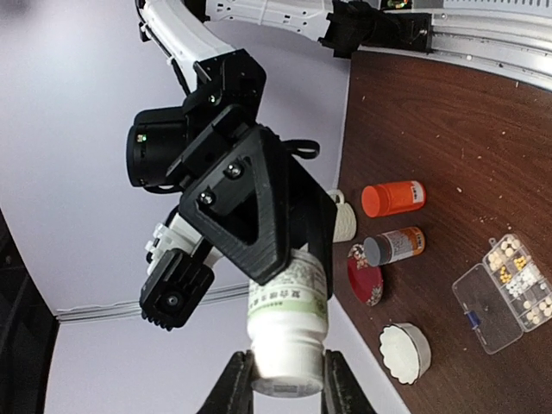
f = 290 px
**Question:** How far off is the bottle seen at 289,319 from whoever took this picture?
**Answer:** Its depth is about 9.1 cm.

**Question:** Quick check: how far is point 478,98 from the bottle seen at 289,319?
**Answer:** That's roughly 40.8 cm.

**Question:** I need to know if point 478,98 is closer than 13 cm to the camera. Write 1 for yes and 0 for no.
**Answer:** 0

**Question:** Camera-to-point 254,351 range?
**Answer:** That's 9.0 cm.

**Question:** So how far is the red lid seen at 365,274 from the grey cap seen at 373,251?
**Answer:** I get 24.2 cm.

